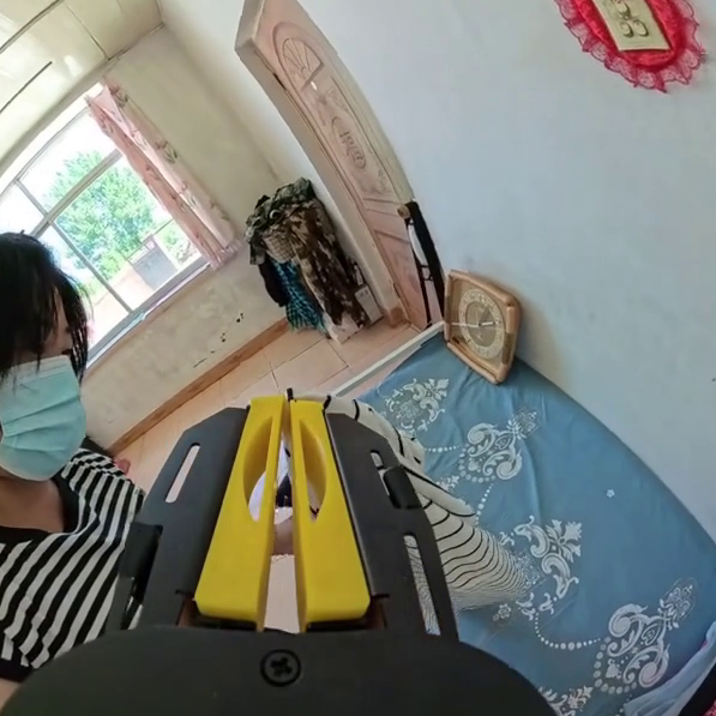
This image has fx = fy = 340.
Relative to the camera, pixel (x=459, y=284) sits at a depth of one hundred thirty centimetres.
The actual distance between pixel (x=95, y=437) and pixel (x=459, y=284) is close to four hundred twenty-two centimetres.
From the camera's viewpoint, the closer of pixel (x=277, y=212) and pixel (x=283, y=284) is pixel (x=277, y=212).
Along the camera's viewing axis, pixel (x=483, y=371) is one hundred thirty centimetres out.
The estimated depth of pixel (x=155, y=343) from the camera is three hundred seven centimetres.
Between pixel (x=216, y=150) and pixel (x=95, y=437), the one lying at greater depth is pixel (x=95, y=437).
